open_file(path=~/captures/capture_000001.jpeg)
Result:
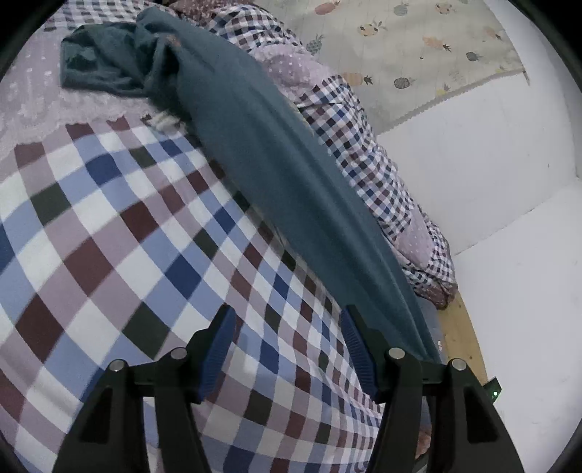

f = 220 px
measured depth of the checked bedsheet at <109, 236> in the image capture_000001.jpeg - 4.1 in
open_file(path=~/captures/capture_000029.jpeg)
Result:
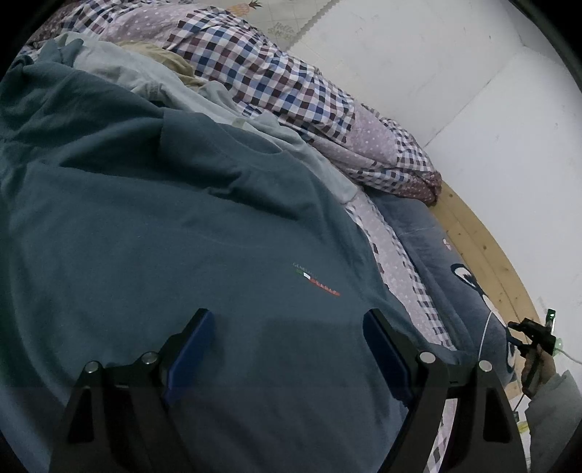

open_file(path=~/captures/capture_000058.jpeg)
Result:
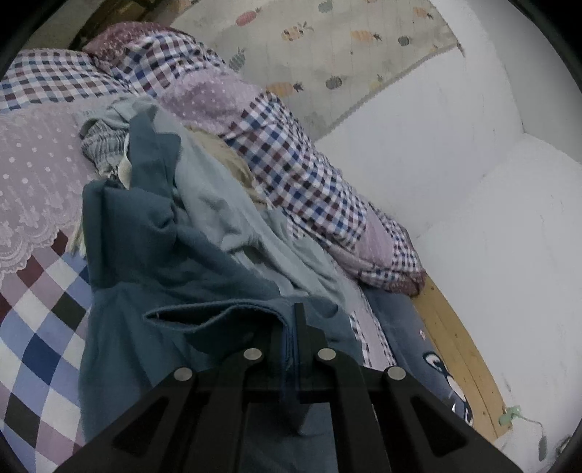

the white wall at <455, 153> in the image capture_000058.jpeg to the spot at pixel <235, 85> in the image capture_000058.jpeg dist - 58.9 in
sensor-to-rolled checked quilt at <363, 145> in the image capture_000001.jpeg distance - 26.7 in
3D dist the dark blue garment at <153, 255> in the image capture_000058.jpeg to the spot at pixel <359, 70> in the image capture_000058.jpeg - 51.1 in
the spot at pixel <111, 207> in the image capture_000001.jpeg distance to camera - 4.4 in
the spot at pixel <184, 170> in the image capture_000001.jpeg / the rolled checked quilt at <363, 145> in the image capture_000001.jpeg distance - 26.3 in
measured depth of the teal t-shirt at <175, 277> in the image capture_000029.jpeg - 5.1 in
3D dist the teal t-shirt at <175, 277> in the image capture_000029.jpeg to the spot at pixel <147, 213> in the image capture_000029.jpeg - 2.2 in
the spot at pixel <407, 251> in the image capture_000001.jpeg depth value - 34.4 in
